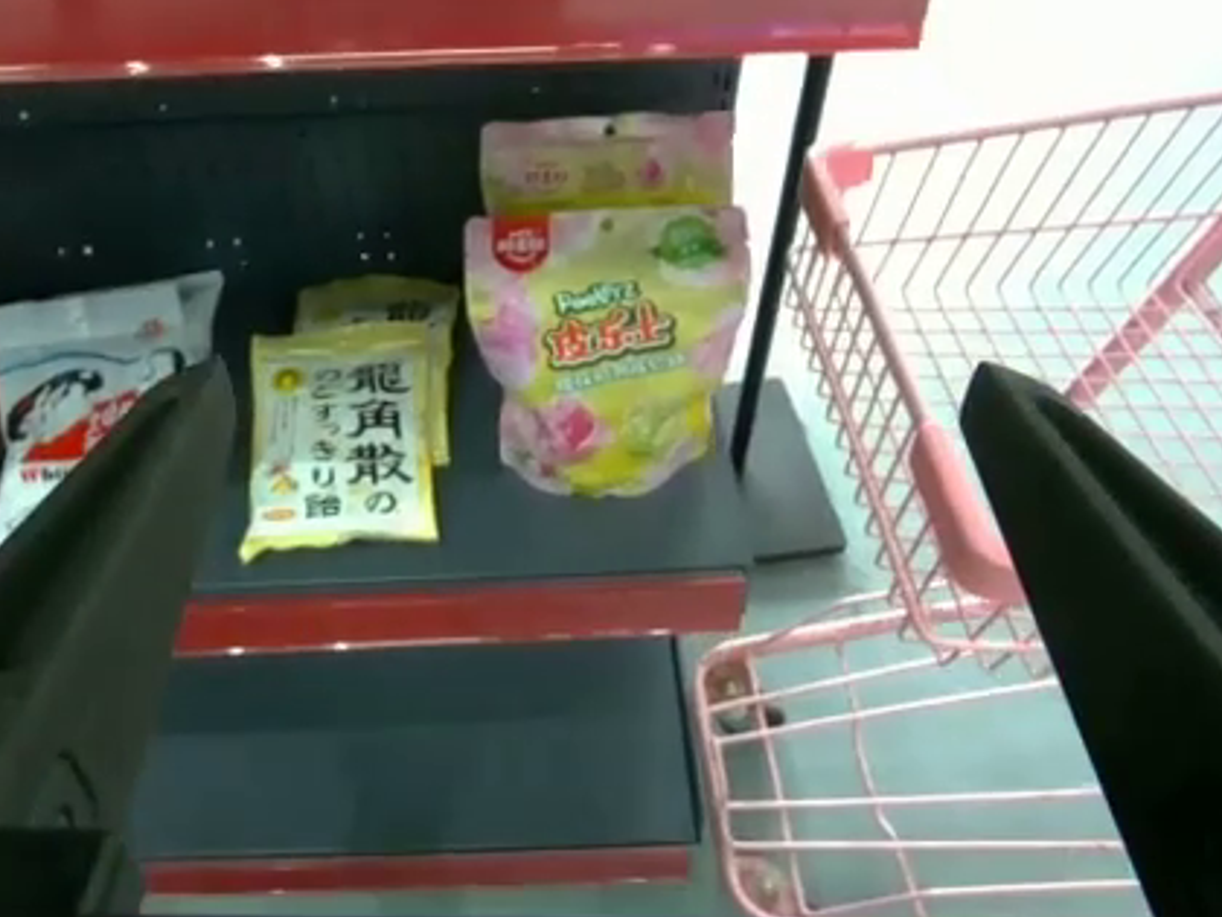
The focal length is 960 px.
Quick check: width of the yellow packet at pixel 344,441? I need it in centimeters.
12.2 cm.
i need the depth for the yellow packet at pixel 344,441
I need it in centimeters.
67.1 cm.
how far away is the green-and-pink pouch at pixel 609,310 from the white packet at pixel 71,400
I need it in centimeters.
38.9 cm.
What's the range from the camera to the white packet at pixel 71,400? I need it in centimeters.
67.6 cm.
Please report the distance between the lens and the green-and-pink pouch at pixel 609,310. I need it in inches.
22.8 in.
